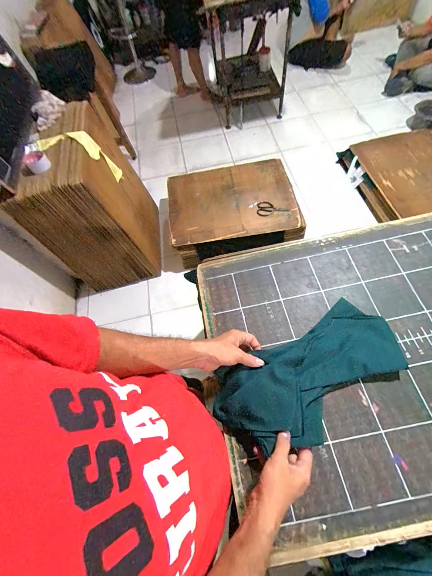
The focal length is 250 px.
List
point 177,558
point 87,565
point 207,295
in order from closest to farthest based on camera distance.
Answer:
point 87,565, point 177,558, point 207,295

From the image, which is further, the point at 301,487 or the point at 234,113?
the point at 234,113

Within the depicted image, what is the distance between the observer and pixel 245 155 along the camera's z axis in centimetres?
227.2

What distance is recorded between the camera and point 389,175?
1.731 metres

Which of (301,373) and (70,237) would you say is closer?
(301,373)

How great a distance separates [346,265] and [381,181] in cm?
154.2

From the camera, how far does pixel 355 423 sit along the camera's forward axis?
490 millimetres

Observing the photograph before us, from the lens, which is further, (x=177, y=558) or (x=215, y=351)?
(x=215, y=351)

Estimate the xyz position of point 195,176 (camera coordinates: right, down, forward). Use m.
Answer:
(-0.139, -0.762, 1.742)

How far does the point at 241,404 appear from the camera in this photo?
1.614 ft

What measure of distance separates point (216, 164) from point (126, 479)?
2.452m

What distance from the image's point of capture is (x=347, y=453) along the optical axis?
1.532 feet

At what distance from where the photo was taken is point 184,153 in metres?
2.256

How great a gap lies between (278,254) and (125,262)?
1.191m

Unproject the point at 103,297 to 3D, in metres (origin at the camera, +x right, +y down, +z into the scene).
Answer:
(-0.743, 0.065, 1.686)

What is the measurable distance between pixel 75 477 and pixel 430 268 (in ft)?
2.526

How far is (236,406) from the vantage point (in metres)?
0.494

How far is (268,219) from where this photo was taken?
1.534m

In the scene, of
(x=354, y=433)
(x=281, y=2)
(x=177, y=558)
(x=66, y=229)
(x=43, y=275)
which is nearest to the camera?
(x=177, y=558)

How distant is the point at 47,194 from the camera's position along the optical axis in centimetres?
100.3

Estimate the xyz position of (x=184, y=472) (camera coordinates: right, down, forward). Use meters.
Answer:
(-0.036, 0.211, 0.292)

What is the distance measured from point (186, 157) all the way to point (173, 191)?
2.590 feet

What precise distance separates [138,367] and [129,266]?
4.303 ft
